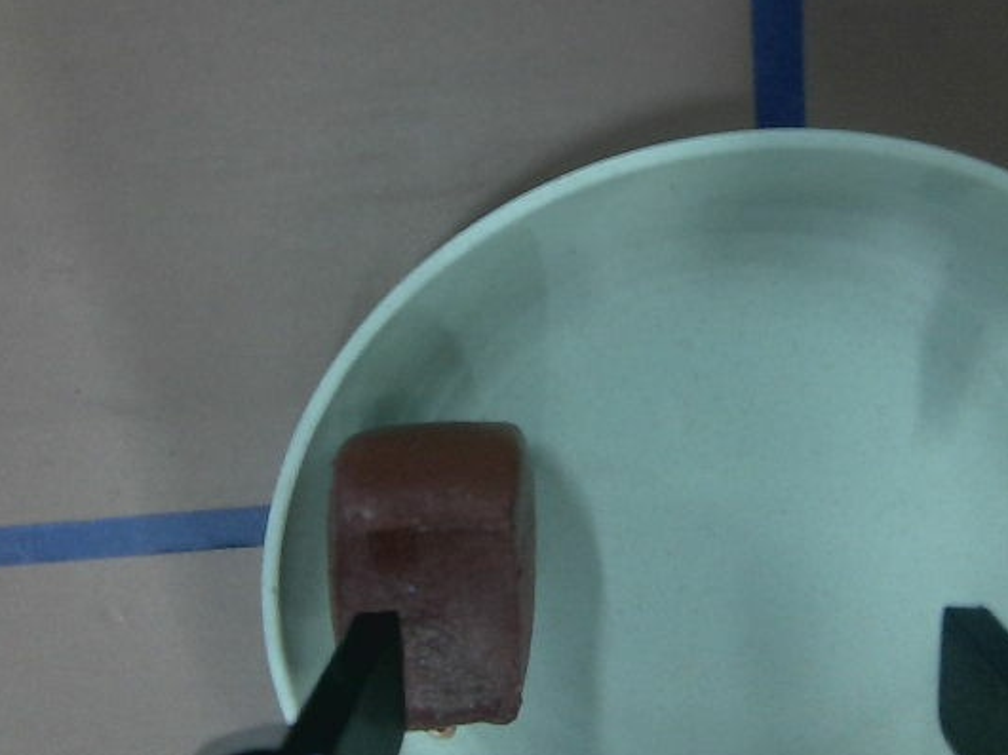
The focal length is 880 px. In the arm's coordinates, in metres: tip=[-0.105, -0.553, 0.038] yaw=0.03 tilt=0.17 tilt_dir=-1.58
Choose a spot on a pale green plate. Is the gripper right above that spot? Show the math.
Pale green plate: pixel (833, 383)
Spot straight below the gripper: (653, 526)
Offset right in the picture ≈ 0.038 m
Offset up in the picture ≈ 0.034 m
Picture right, in the arm's axes = (cos(yaw), sin(yaw)) = (cos(0.03), sin(0.03)) = (1.000, 0.030)
Picture up, in the arm's axes = (-sin(yaw), cos(yaw)) = (-0.030, 1.000)
Move = offset right × picture right + offset up × picture up = 0.038 × (1.000, 0.030) + 0.034 × (-0.030, 1.000) = (0.037, 0.035) m
Goal = tip + move = (-0.105, -0.553) + (0.037, 0.035) = (-0.068, -0.518) m
Distance to move = √(0.037² + 0.035²) = 0.051 m
Lined up (within 0.02 m)? 0.051 ≥ 0.02, so no
